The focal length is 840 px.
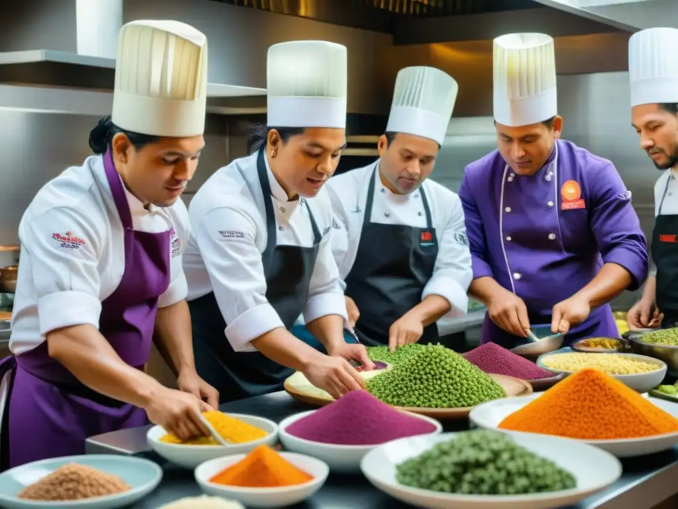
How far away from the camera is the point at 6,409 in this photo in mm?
1909

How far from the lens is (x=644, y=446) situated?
146 centimetres

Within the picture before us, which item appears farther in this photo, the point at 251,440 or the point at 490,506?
the point at 251,440

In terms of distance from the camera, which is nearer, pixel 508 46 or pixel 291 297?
pixel 291 297

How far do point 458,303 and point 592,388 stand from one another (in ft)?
4.49

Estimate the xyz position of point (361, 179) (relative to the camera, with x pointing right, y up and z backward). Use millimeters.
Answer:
(84, 273, -3084)

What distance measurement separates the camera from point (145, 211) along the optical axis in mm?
1877

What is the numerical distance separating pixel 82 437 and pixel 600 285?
1.70 meters

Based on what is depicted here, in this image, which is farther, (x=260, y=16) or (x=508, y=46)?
(x=260, y=16)

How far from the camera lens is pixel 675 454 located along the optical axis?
1559 millimetres

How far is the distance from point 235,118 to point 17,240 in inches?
47.3

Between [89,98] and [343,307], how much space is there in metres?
1.66

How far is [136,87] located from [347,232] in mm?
1303

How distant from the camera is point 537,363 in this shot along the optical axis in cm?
218

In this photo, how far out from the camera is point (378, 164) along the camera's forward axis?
10.2ft

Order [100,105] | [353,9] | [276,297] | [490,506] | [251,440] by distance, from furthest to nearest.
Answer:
[353,9], [100,105], [276,297], [251,440], [490,506]

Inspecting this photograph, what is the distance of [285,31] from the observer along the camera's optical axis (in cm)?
402

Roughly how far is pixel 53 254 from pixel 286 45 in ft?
3.09

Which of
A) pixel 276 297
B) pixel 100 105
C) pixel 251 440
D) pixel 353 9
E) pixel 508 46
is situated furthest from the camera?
pixel 353 9

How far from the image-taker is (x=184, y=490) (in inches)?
53.6

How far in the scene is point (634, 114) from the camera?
3.03 m

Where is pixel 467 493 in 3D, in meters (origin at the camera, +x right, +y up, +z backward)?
(0.18, -0.34, -1.20)

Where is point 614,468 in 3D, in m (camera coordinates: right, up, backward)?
(0.43, -0.34, -1.32)
